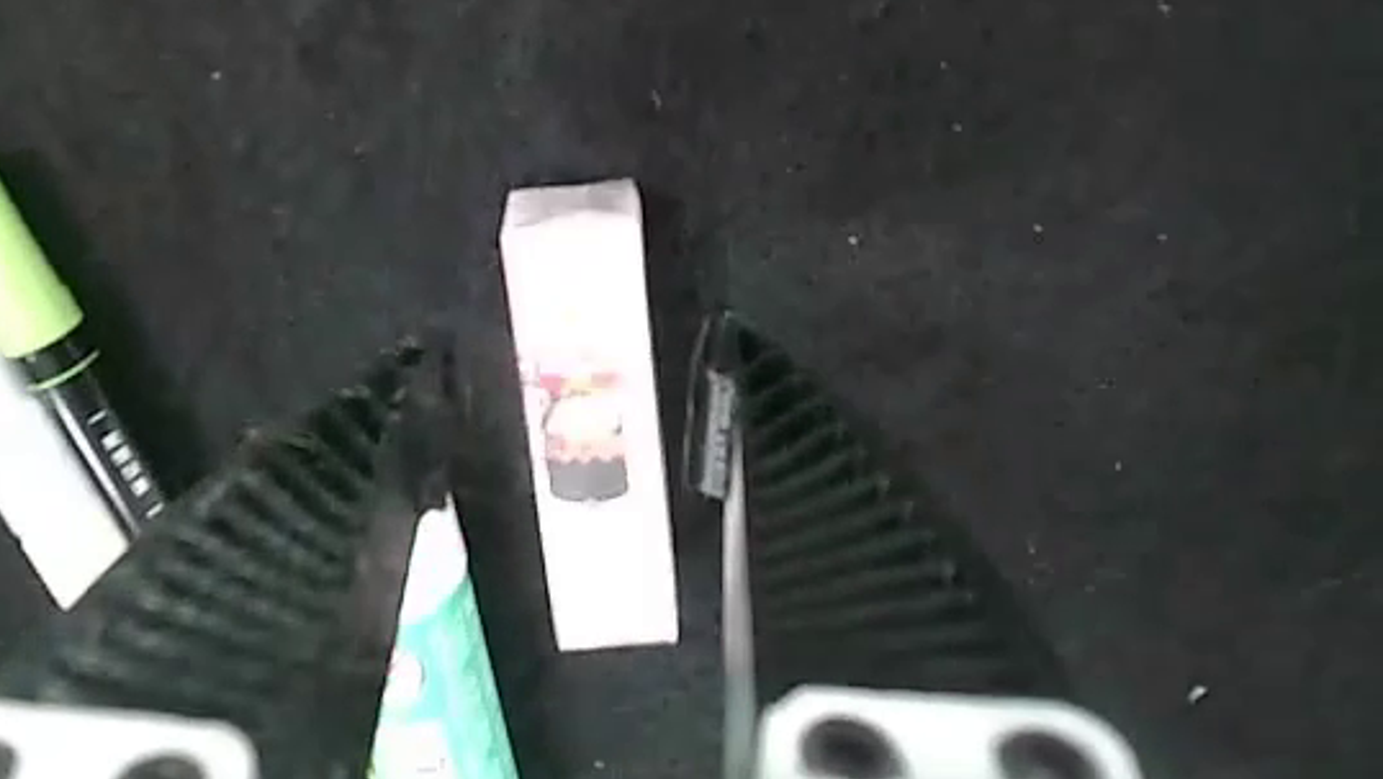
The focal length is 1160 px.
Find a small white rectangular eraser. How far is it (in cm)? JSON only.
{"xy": [574, 248], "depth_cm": 13.3}
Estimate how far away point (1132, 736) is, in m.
0.172
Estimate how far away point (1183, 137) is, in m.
0.141
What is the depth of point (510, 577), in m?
0.167
